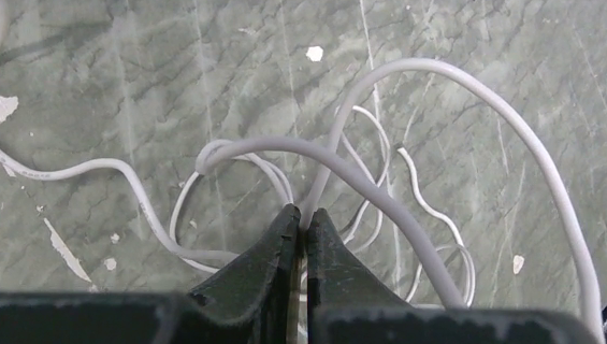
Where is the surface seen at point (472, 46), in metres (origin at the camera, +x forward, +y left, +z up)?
(0.230, -0.086, 0.064)

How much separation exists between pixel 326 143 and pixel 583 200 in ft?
0.590

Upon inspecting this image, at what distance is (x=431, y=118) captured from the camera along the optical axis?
0.220 metres

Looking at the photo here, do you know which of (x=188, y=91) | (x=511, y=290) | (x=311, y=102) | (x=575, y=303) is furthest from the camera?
(x=575, y=303)

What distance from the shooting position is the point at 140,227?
0.167 meters

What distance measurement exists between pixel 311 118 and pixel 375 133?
0.032m

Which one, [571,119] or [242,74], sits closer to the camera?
[242,74]

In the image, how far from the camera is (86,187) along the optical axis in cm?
15.9

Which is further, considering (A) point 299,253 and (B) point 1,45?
(B) point 1,45

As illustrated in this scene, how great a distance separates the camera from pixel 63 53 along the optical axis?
6.10 inches

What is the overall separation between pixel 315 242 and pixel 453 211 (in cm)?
13.9

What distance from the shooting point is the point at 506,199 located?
0.243 meters

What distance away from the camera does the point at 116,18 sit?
16.1cm

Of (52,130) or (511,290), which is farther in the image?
(511,290)

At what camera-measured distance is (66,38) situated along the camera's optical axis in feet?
0.508

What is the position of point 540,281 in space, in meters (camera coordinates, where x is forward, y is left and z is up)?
(0.257, -0.135, -0.062)

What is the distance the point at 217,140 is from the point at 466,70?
0.132 meters

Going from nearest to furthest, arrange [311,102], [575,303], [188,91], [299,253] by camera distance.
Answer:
[299,253] < [188,91] < [311,102] < [575,303]

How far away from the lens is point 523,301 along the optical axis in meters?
0.251

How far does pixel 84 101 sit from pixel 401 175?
134 mm

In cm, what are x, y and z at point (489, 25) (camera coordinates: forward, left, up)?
(23.5, -9.7, 7.7)

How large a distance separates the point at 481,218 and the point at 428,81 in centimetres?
7.7

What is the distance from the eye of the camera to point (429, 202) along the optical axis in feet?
0.725
